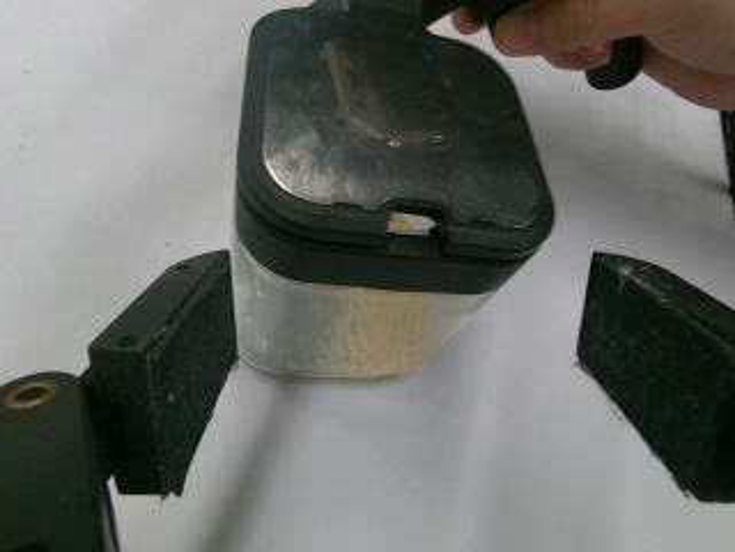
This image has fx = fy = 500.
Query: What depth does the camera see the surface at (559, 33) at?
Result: The depth is 17.9 centimeters.
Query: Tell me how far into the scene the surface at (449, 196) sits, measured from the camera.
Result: Its depth is about 11.6 centimeters.
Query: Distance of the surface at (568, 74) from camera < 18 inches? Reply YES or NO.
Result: YES
